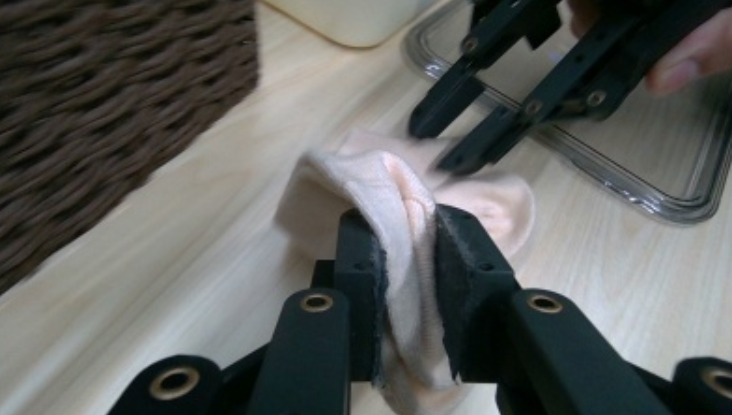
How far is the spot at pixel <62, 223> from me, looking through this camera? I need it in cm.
about 14.8 cm

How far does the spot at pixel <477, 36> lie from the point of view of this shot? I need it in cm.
about 17.9 cm

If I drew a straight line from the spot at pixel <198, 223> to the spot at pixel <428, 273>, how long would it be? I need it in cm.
about 11.2 cm

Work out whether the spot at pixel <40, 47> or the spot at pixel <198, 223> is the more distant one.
the spot at pixel <198, 223>

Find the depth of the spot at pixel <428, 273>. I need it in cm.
about 10.2 cm

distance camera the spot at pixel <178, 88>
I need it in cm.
about 16.8 cm

